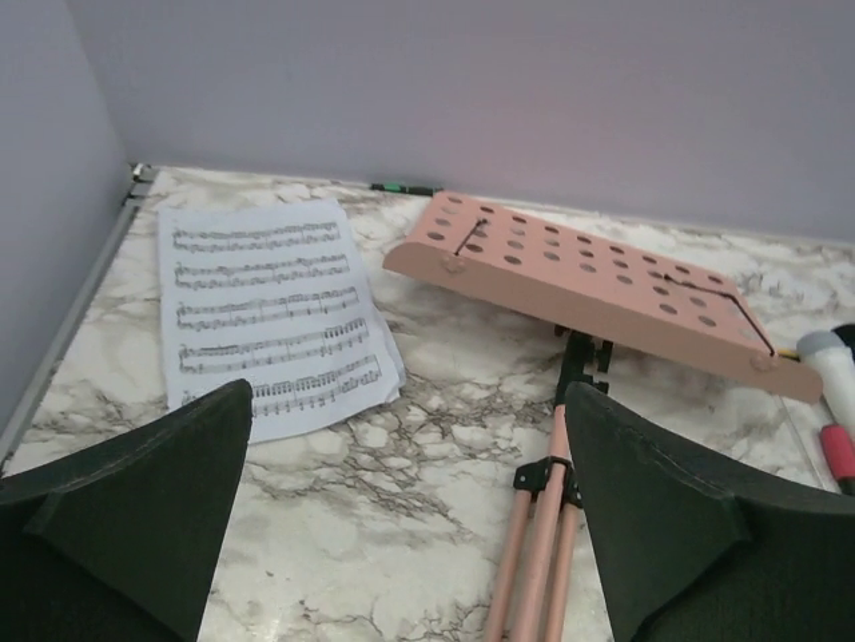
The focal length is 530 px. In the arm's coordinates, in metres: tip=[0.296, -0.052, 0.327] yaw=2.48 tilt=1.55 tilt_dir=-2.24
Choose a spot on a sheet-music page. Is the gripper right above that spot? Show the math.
Sheet-music page: at (269, 306)
Where the gripper would land: (358, 611)
Gap right in the image ≈ -0.117 m
Gap up in the image ≈ 0.280 m
Image right, in the arm's axes = (cos(yaw), sin(yaw)) = (cos(2.48), sin(2.48)) = (-0.789, 0.614)
Image up, in the arm's axes = (-sin(yaw), cos(yaw)) = (-0.614, -0.789)
Move = gap right × image right + gap up × image up = -0.117 × (-0.789, 0.614) + 0.280 × (-0.614, -0.789) = (-0.080, -0.293) m
Target = tip + move = (0.296, -0.052) + (-0.080, -0.293) = (0.216, -0.345) m
Distance to move = √((-0.080)² + (-0.293)²) = 0.304 m
Lined up (within 0.02 m)? 0.304 ≥ 0.02, so no
